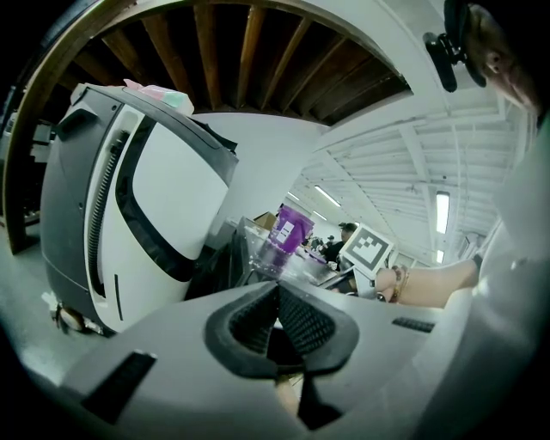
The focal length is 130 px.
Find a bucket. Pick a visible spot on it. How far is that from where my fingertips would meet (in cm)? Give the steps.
Where the fingertips would meet: pixel (284, 277), depth ≈ 11.0 cm
Bucket: pixel (293, 227), depth ≈ 50.0 cm
Forward = object depth - fingertip depth = 50.0 - 11.0 = 39.0 cm
Right of the fingertips ≈ 6.1 cm
Down from the fingertips ≈ -1.7 cm
Distance = √(forward² + right² + down²) = √(39.0² + 6.1² + (-1.7)²) = 39.5 cm
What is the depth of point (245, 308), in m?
0.068
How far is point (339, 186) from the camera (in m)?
3.465
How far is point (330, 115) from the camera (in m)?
1.496
